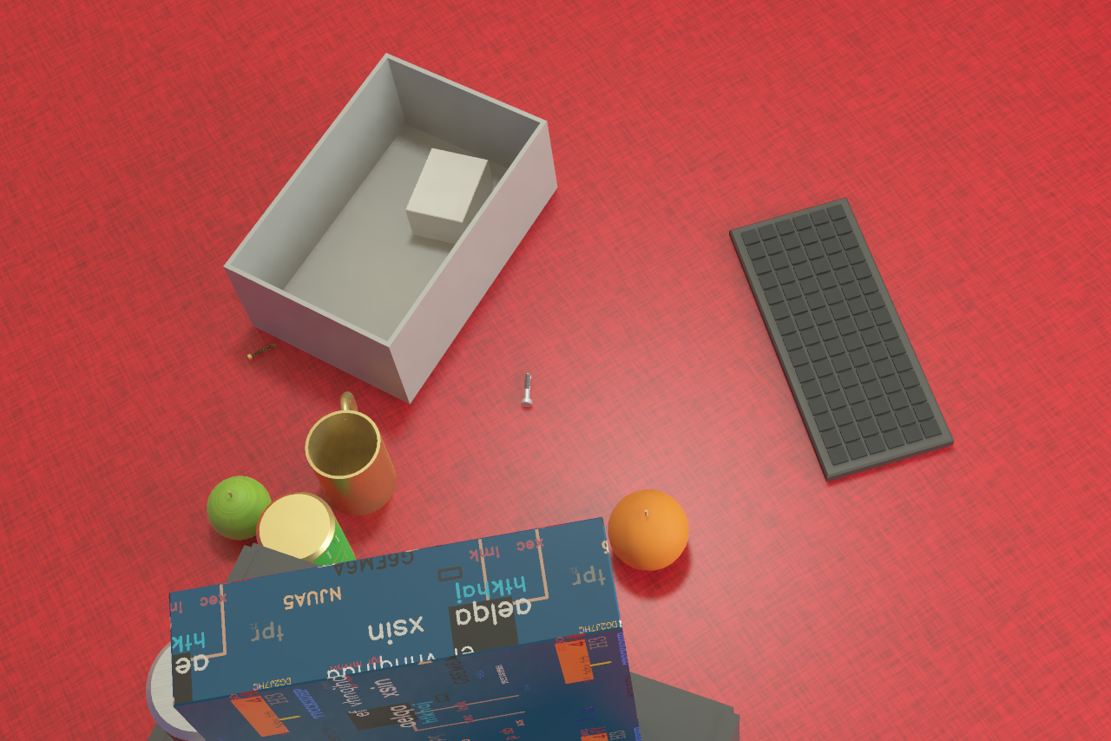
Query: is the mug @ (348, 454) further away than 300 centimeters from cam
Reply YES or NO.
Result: NO
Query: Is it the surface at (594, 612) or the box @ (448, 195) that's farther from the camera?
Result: box @ (448, 195)
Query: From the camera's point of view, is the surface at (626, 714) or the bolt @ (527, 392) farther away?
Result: bolt @ (527, 392)
